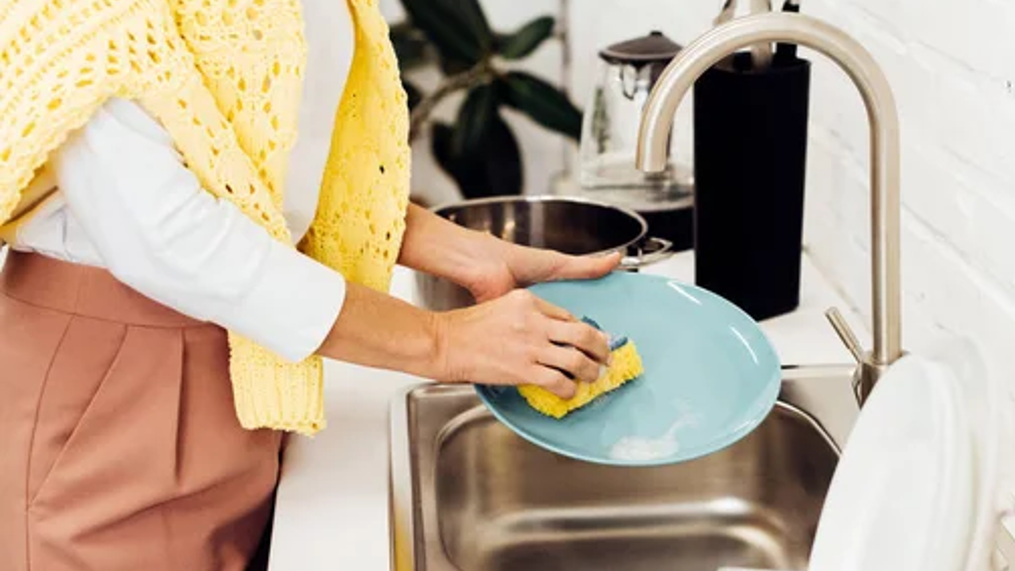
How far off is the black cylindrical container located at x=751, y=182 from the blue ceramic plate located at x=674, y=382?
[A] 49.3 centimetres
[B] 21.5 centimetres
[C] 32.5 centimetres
B
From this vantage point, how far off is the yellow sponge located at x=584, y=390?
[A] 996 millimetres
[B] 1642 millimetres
B
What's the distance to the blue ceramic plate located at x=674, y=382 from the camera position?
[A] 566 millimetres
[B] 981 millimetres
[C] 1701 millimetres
C
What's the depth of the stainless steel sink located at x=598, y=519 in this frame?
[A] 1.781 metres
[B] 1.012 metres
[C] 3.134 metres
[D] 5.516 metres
A
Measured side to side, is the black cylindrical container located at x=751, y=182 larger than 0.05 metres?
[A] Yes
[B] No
A
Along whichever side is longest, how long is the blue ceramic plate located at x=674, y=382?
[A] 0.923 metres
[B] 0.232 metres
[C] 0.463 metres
B
